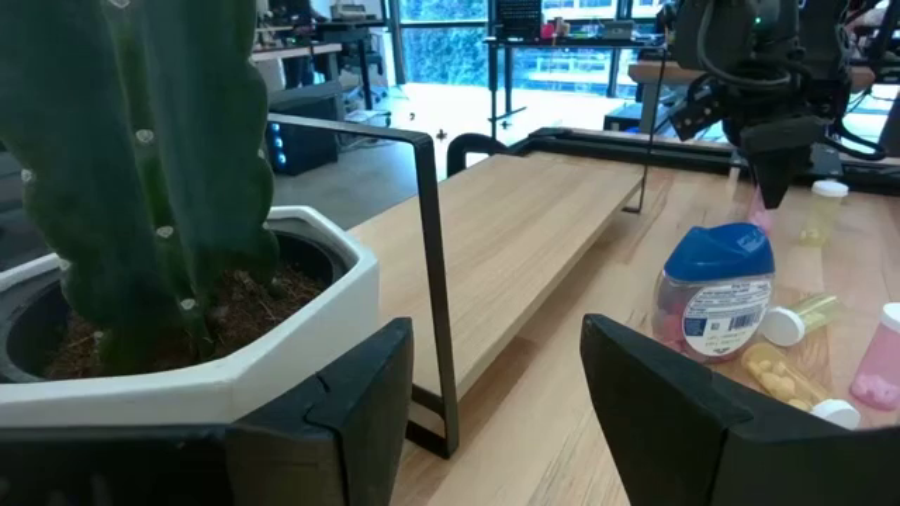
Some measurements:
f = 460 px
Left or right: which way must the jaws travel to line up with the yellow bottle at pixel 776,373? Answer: right
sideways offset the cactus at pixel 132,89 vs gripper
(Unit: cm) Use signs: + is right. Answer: -9
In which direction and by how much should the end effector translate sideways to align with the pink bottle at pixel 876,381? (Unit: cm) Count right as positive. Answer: 25
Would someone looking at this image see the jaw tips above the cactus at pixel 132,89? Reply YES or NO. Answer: NO
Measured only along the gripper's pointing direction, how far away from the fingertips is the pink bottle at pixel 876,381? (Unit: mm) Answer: 137
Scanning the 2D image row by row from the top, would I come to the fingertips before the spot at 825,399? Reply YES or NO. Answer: YES
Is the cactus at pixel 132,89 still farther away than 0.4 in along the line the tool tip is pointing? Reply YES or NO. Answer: YES
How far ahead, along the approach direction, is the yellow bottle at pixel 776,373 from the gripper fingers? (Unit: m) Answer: 0.15
